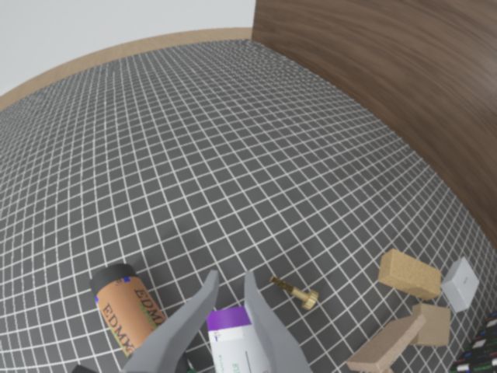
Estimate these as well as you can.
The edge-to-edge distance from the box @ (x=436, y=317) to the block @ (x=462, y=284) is 2.6 centimeters.
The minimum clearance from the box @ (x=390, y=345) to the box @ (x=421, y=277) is 4.1 centimeters.
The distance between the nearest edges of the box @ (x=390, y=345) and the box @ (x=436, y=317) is 2.5 centimeters.
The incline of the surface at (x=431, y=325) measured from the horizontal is 0°.
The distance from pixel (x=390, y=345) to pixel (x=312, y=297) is 8.8 centimeters.
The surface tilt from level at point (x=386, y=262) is 90°.
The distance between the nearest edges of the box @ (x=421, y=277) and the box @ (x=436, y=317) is 1.1 centimeters.
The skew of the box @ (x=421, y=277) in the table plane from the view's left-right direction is 27°.
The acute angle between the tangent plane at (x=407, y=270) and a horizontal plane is 0°.
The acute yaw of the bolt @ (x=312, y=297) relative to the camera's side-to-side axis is 33°.
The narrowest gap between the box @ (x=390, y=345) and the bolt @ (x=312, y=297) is 7.1 centimeters.
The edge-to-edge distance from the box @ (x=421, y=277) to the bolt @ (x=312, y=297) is 8.3 centimeters.
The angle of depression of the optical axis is 51°.
